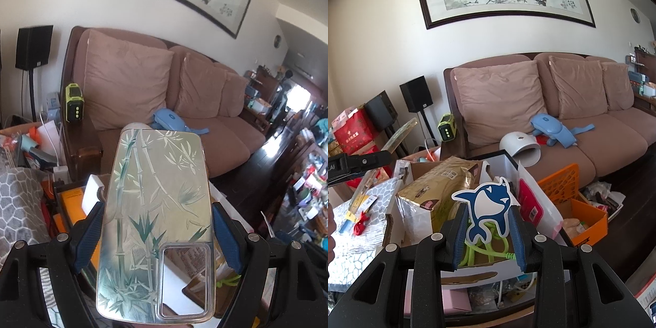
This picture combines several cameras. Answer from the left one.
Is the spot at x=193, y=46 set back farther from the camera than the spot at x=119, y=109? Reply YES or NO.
YES
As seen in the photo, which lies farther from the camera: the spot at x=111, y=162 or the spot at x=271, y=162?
spot at x=271, y=162
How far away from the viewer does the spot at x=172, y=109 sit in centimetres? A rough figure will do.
113
